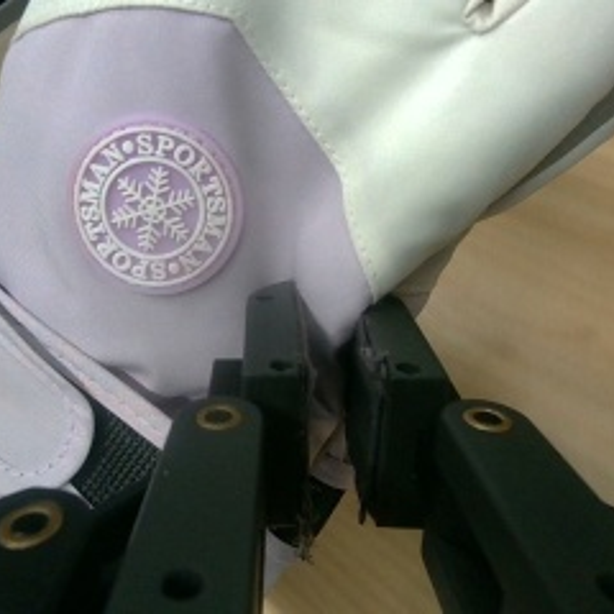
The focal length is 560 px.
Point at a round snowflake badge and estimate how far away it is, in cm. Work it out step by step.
Position in the image: (154, 185)
Edge pixels: (75, 207), (239, 207)
Span in the image = 239 - 75 = 164 px
Physical span ~ 2.8 cm
Depth = focal length * physical span / span in the image = 560 * 2.8 / 164 = 9.6 cm
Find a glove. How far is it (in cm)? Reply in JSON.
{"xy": [234, 147], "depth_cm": 9.2}
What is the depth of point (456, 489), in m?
0.066
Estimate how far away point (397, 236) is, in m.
0.093
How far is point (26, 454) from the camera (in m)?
0.098
